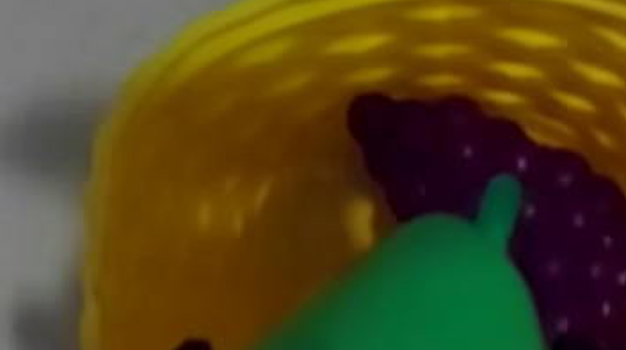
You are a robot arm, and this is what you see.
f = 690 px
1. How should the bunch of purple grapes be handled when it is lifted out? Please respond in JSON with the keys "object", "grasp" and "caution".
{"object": "bunch of purple grapes", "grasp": "close gently around the body of the bunch", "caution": "avoid squeezing hard and lift clear of the surrounding sides"}
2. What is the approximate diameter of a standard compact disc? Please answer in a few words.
About 12 centimetres.
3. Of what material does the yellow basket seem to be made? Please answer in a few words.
Most likely moulded plastic.
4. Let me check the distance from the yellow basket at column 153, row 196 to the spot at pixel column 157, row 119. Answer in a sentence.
They're about 1.0 inches apart.
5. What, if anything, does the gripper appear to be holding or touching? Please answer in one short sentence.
The gripper appears to be holding a smooth green, pear-shaped object with a short stem.
